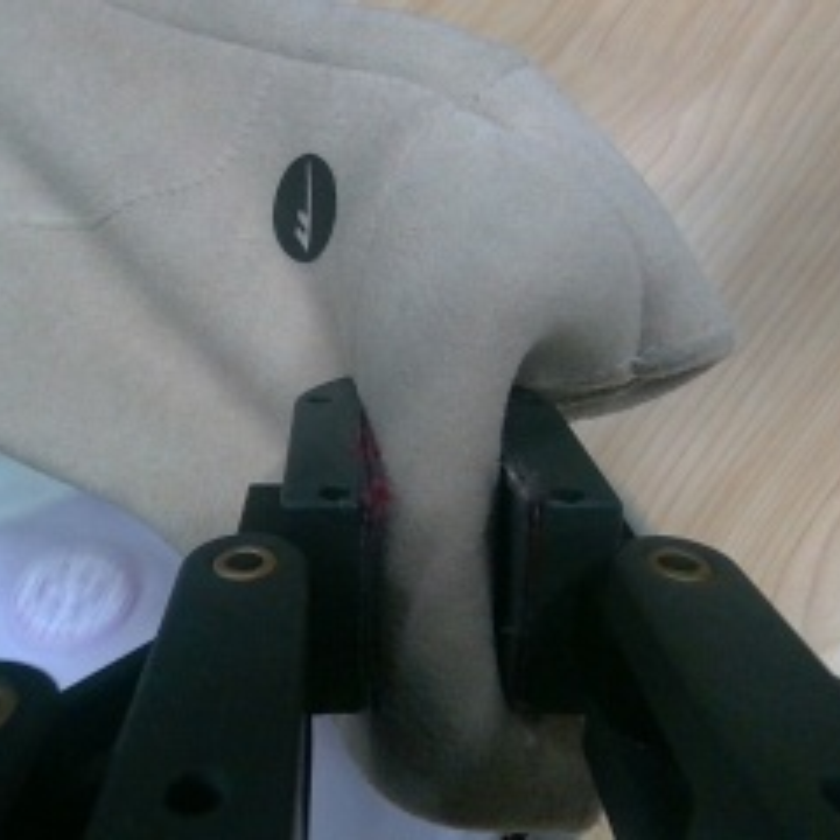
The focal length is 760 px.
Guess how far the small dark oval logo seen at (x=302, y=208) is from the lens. 11.9 centimeters
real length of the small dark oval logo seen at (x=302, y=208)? 1.6 centimeters
